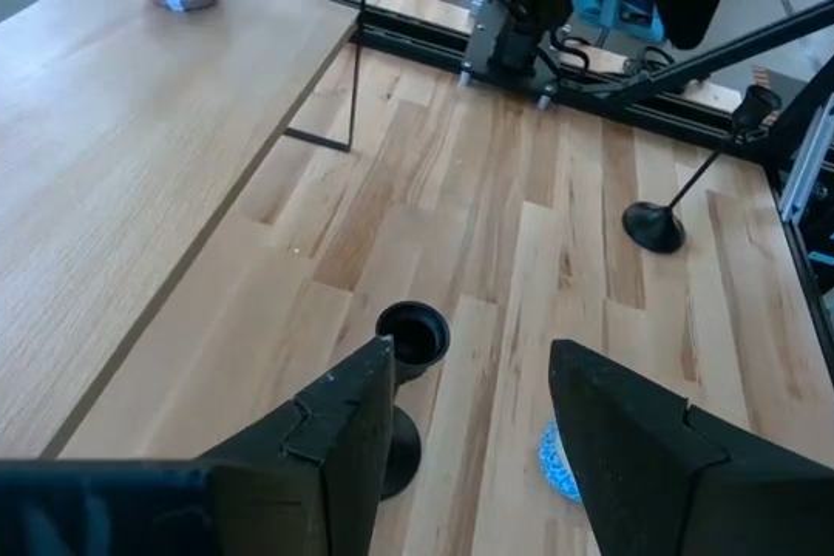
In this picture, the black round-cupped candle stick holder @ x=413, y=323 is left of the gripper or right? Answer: left
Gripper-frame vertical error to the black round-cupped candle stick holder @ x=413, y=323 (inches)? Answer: 1.5 in down
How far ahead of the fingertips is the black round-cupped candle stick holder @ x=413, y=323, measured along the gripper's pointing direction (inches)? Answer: about 4.3 in
